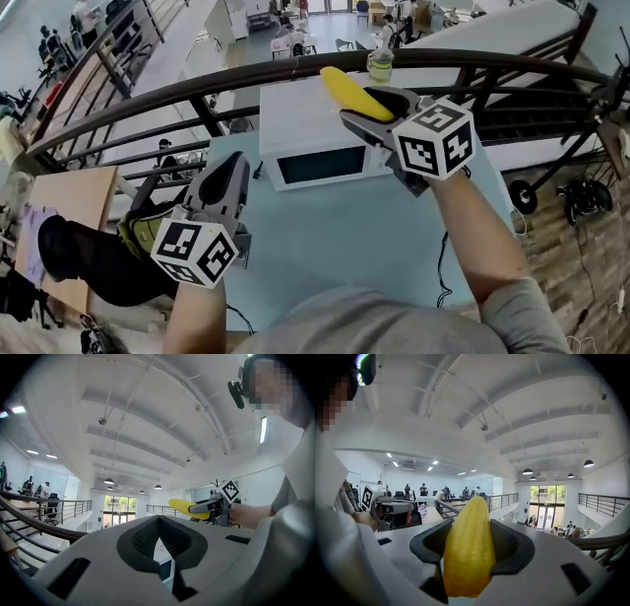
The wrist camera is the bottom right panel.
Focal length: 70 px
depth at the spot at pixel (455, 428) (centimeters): 227
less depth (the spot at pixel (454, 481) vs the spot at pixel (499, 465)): spot at pixel (499, 465)
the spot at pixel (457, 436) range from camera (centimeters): 237
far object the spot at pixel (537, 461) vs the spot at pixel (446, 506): spot at pixel (537, 461)
